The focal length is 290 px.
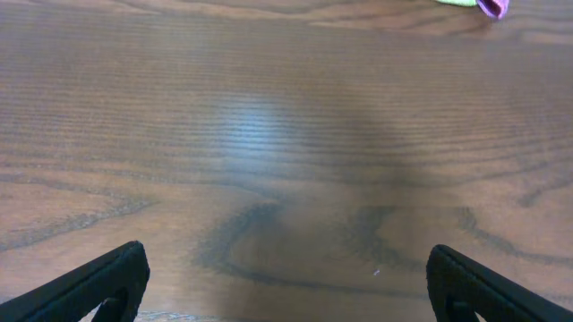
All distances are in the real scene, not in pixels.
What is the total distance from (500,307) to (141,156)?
199 mm

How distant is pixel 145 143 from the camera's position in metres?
0.201

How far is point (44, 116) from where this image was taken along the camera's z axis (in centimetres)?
20.3

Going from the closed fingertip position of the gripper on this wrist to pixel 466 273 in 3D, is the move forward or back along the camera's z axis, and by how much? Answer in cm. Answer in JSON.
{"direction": "back", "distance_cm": 1.9}

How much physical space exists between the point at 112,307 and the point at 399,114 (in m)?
0.223

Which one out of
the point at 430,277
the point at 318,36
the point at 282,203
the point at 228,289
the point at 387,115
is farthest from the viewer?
the point at 318,36

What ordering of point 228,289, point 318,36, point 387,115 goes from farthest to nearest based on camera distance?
point 318,36
point 387,115
point 228,289

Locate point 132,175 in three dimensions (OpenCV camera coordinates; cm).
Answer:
(-9.9, 1.1, 19.0)

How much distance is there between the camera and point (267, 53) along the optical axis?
252 millimetres

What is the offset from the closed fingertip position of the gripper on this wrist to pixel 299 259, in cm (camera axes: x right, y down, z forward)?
(1.0, 2.6, 8.0)

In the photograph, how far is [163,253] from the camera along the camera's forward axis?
0.170m

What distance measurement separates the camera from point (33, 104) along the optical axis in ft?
0.681

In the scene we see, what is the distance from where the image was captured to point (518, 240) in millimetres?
193

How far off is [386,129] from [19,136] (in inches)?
10.27

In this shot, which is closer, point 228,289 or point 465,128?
point 228,289

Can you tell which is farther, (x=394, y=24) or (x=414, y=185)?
(x=394, y=24)

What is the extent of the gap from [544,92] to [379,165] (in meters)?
0.187

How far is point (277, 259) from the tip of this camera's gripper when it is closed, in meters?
0.083

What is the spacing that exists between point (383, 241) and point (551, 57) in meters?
0.273

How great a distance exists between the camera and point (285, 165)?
0.668ft

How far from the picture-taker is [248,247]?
17.6cm

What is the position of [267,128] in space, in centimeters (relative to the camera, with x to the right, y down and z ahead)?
(-1.2, -2.3, 21.6)

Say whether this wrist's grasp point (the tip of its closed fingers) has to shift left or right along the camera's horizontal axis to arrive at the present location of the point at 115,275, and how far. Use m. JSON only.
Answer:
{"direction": "left", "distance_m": 0.046}

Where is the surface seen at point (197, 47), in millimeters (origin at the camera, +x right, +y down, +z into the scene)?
(-74, -96, 247)

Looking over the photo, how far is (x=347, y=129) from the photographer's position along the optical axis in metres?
0.223

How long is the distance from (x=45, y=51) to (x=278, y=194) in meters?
0.221

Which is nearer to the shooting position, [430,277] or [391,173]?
[430,277]
